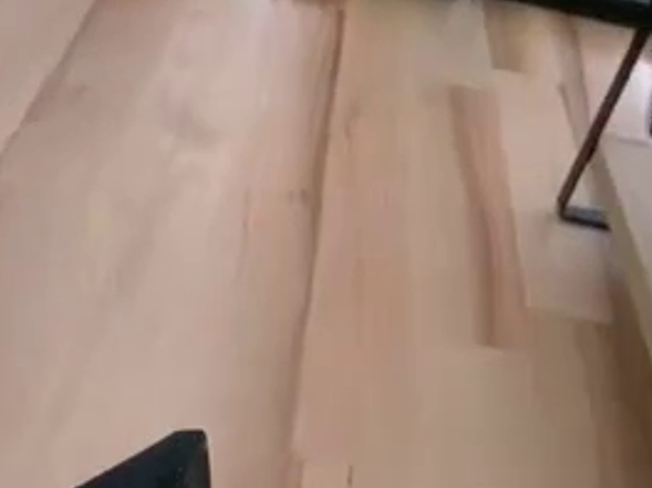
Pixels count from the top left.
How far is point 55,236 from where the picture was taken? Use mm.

approximately 327 mm

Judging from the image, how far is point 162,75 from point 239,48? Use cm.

approximately 5.4 cm

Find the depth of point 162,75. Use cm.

approximately 42.4 cm

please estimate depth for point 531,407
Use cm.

approximately 30.0 cm

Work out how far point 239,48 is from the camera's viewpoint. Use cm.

approximately 45.8 cm

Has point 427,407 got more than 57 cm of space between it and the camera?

no

